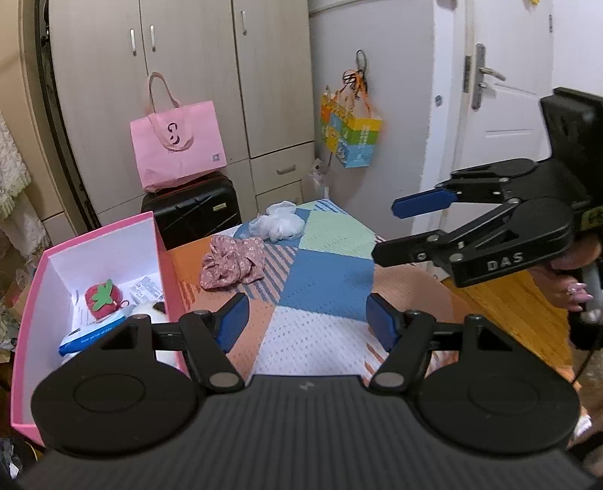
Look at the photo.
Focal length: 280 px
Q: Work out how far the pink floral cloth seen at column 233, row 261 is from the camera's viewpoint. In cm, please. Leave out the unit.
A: 38.0
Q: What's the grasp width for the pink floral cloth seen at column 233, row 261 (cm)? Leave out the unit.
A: 9.3
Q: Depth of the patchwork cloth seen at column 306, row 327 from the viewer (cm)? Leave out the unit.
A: 33.7
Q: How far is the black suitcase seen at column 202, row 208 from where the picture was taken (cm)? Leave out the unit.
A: 92.7
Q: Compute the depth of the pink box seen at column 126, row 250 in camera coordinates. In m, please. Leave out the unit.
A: 0.369
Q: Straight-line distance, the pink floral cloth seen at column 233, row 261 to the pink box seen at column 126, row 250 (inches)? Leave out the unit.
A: 6.9
